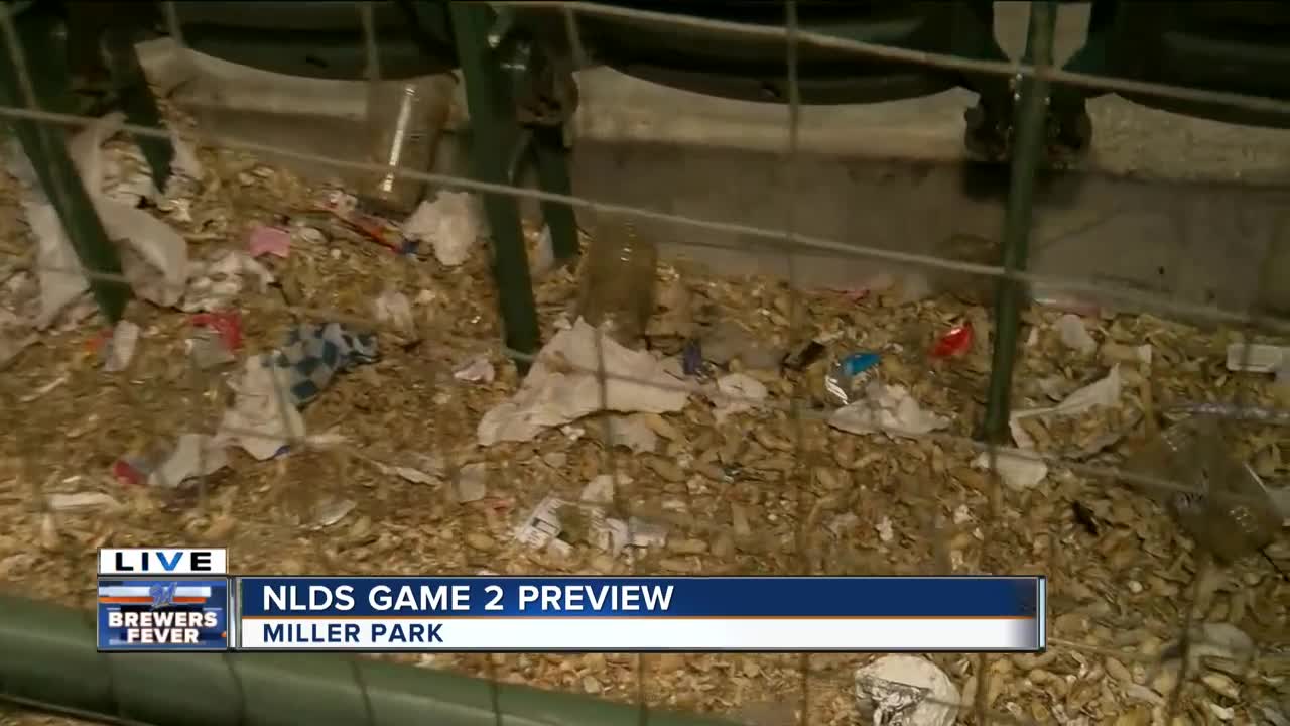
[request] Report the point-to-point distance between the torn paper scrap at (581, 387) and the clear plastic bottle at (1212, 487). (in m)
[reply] roughly 0.61 m
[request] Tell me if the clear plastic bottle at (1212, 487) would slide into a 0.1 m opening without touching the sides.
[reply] yes
